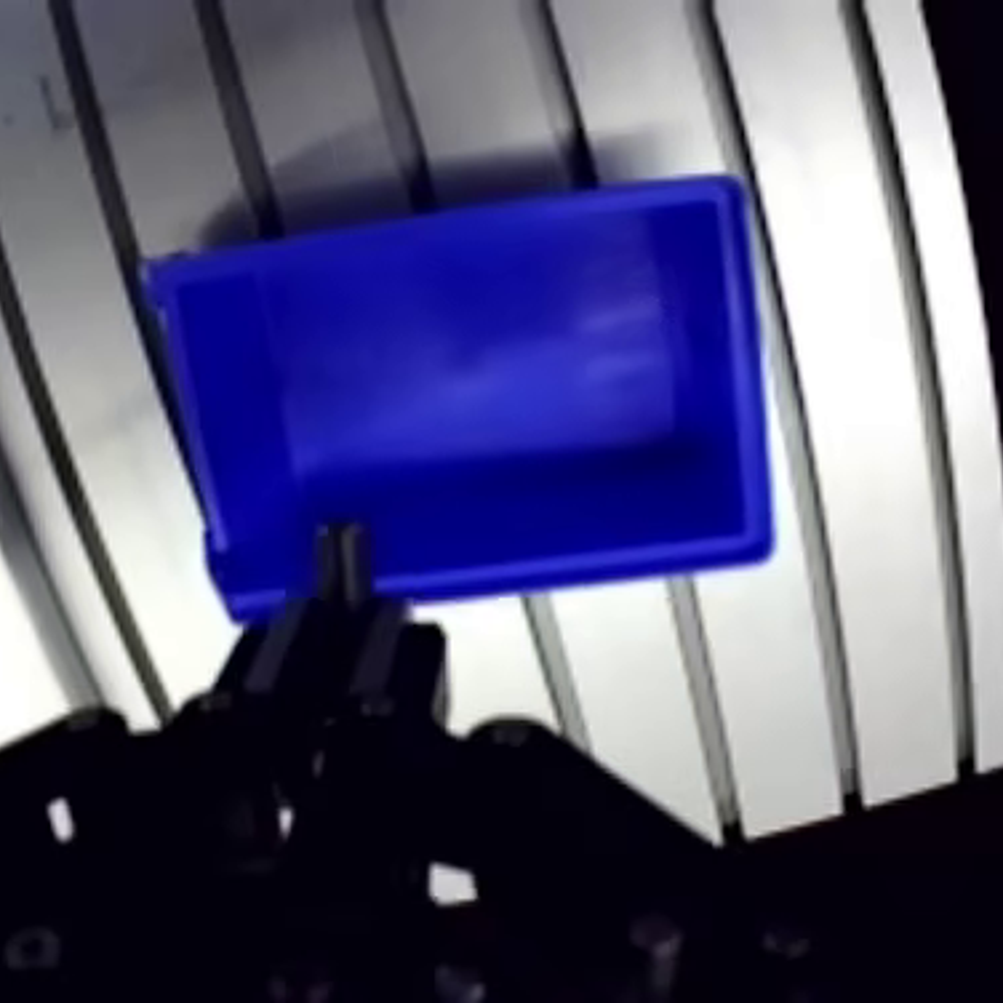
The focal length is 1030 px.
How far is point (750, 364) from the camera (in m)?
0.26
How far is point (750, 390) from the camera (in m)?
0.26
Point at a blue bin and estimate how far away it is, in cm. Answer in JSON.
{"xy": [470, 372], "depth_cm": 32.7}
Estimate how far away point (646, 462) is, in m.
0.33
